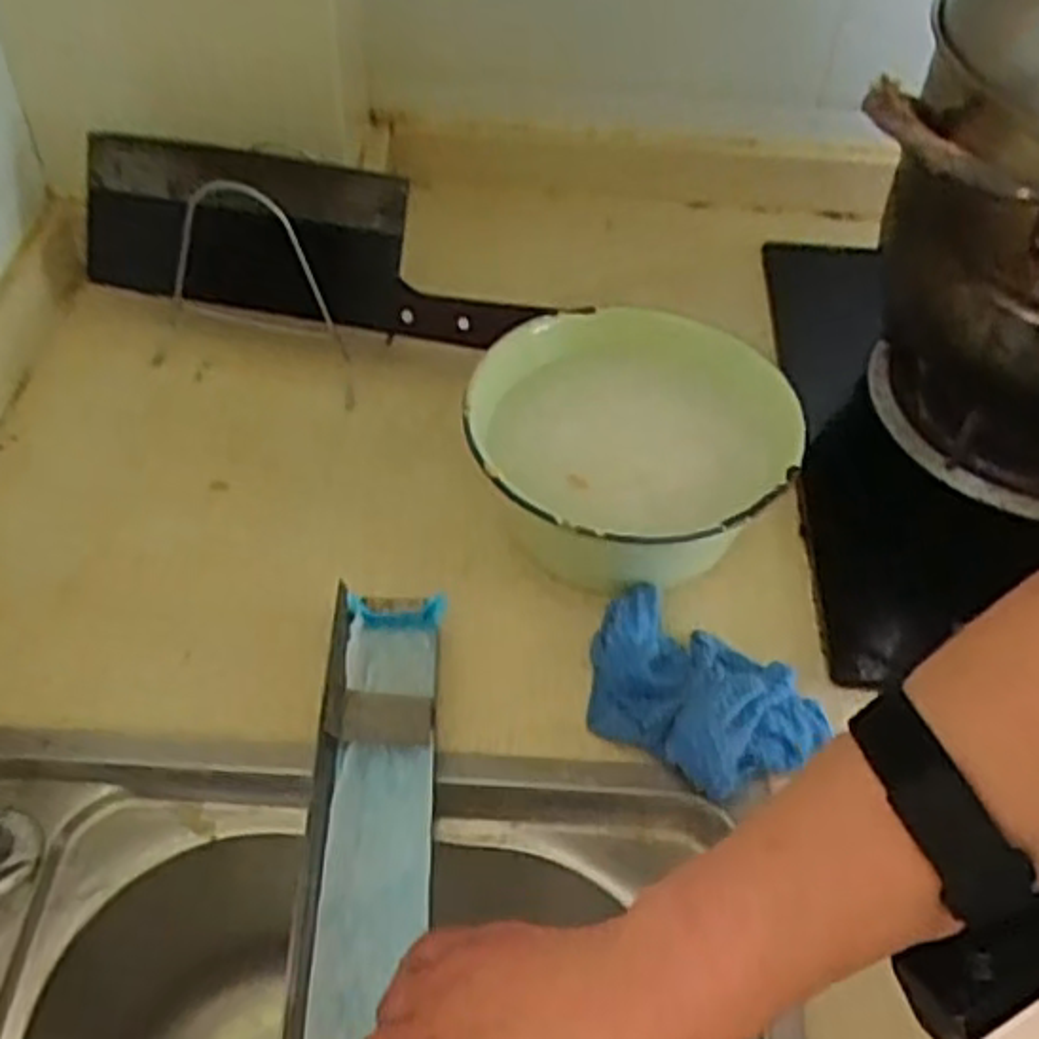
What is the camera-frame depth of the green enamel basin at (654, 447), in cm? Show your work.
Opposite edges: (466, 442), (805, 442)
Real span across the line of sight ≈ 19.4 cm
Span in the image = 805 - 466 = 339 px
Focal length ≈ 1090 px
Depth = focal length * real span / span in the image = 1090 * 19.4 / 339 = 62.4 cm
